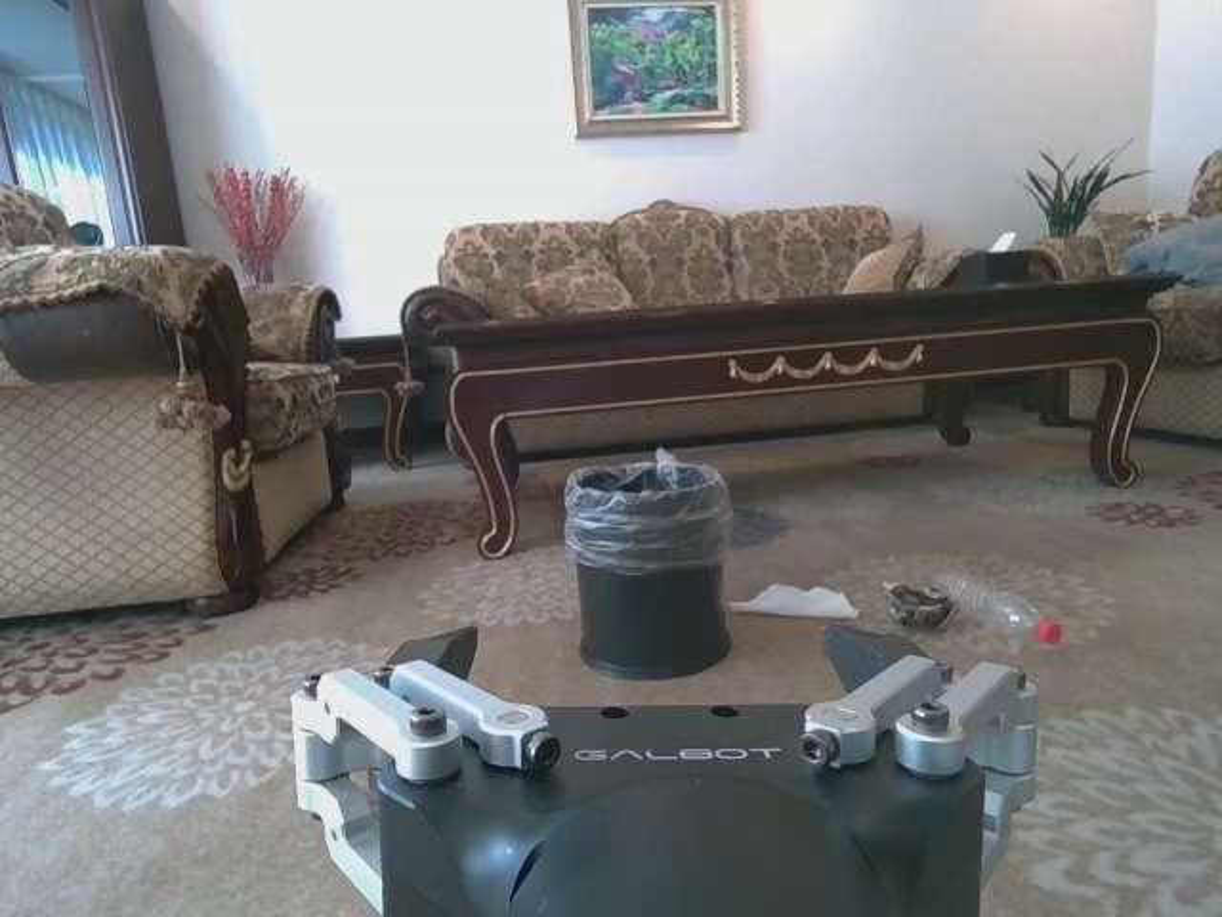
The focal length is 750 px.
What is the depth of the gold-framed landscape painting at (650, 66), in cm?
351.1
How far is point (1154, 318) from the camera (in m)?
1.742
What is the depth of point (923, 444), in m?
2.582
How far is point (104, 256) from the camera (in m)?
1.140
